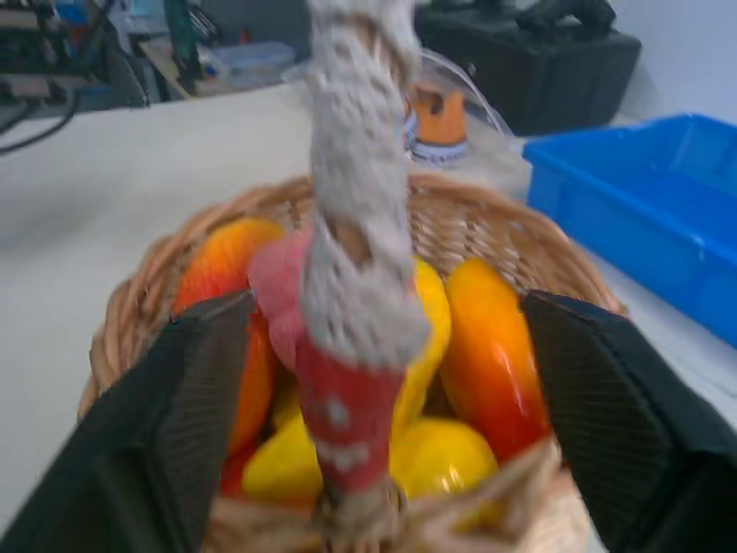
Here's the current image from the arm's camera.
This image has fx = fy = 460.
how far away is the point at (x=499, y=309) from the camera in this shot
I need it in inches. about 8.0 in
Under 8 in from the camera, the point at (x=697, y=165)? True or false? false
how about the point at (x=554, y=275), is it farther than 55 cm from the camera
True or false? false
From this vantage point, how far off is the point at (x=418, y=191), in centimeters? about 27.8 cm
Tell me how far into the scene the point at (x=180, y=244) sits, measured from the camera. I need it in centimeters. about 22.2 cm
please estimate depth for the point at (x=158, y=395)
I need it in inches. about 2.4 in
